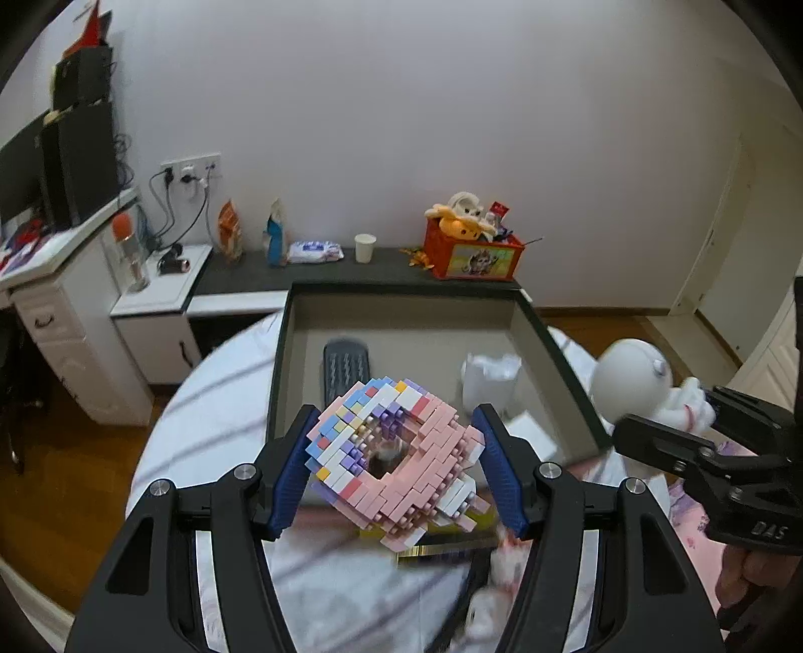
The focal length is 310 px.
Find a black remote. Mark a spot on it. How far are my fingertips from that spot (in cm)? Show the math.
Where the fingertips would meet: at (393, 410), depth ≈ 13.1 cm
Black remote: at (347, 369), depth ≈ 28.7 cm
Ahead = object depth - fingertip depth = 28.7 - 13.1 = 15.6 cm
Right of the fingertips ≈ -4.4 cm
Down from the fingertips ≈ 0.3 cm
Distance = sqrt(ahead^2 + right^2 + down^2) = sqrt(15.6^2 + (-4.4)^2 + 0.3^2) = 16.2 cm
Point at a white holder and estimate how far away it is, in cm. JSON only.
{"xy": [490, 382], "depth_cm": 25.8}
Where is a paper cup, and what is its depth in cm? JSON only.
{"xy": [365, 247], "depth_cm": 105.2}
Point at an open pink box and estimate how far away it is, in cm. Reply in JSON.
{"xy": [279, 362], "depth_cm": 24.8}
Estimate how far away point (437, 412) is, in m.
0.100
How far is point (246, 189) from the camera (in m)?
0.926
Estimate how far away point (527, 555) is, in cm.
16.4
